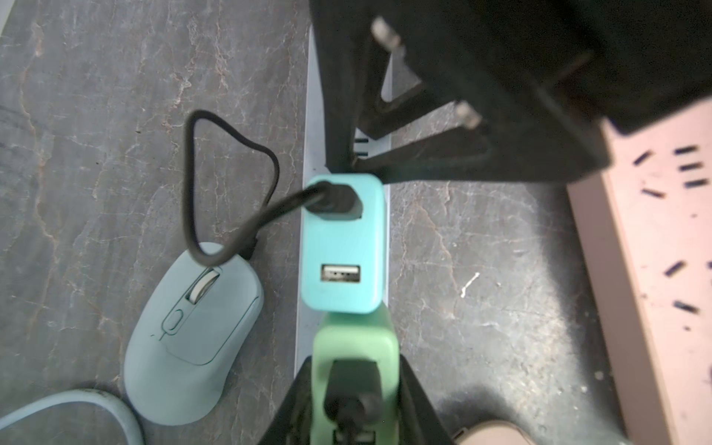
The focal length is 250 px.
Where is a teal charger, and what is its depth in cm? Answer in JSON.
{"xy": [342, 246], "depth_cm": 7.6}
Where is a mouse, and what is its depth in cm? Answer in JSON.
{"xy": [193, 330], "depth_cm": 13.1}
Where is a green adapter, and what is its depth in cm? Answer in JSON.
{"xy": [354, 339], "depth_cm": 7.2}
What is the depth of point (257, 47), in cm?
17.6
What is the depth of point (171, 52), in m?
0.191
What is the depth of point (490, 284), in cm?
13.5
